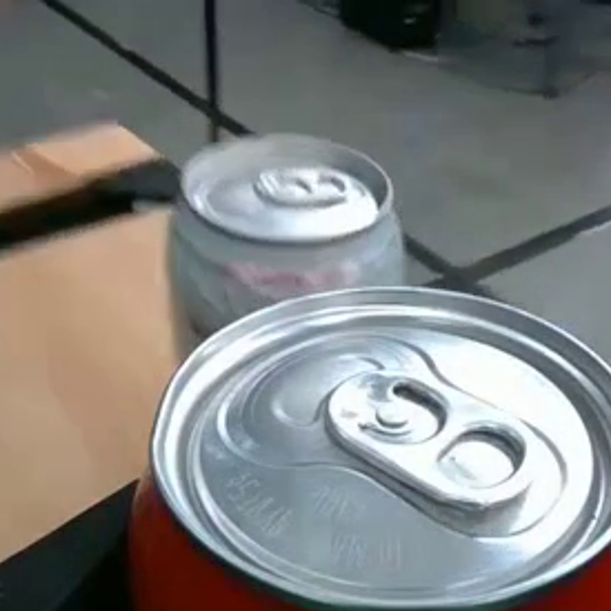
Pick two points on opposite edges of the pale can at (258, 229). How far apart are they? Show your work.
Real span ≈ 5.9 cm
Endpoints: (166, 260), (392, 186)
Span in the image = √((392 - 166)² + (260 - 186)²) = 238 px
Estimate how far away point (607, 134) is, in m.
2.434
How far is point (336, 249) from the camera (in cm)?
16.4
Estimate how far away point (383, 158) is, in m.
2.230
